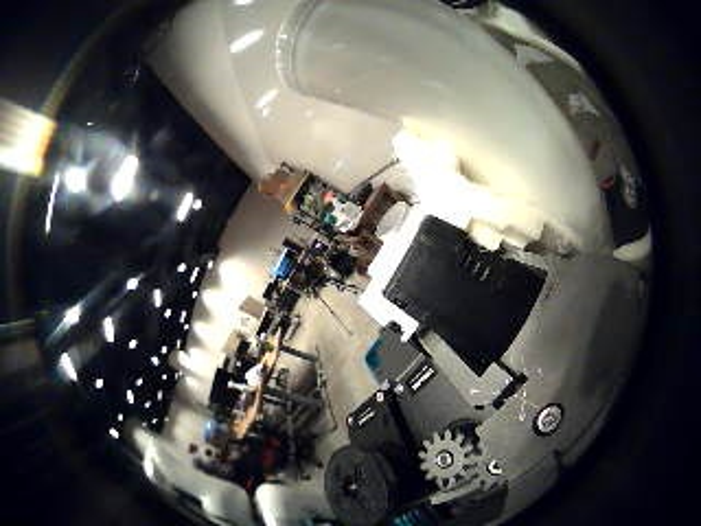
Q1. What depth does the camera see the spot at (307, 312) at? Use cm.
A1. 412.1 cm

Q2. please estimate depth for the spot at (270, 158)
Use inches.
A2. 85.2 in

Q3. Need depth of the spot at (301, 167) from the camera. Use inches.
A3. 74.8 in

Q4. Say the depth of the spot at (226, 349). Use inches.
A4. 187.7 in

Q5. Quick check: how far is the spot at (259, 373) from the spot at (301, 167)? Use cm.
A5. 242.3 cm

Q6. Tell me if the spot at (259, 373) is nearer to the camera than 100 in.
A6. yes

